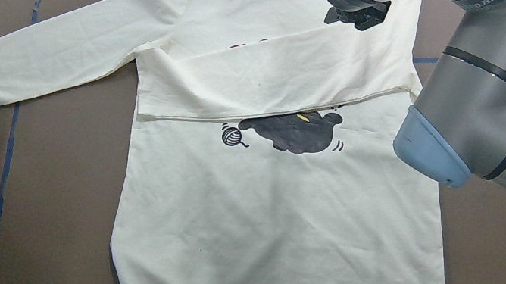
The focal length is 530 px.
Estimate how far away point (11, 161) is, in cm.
82.8
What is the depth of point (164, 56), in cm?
86.3
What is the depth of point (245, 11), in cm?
93.0
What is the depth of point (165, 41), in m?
0.899
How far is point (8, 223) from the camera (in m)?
0.795
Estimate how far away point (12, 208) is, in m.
0.802
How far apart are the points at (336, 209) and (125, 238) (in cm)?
31.8
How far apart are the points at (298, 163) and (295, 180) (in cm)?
2.6
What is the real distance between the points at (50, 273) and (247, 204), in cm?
30.2
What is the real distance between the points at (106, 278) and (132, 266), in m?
0.045
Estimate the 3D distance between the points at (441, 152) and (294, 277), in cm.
38.6
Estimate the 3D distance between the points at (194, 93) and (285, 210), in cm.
23.8
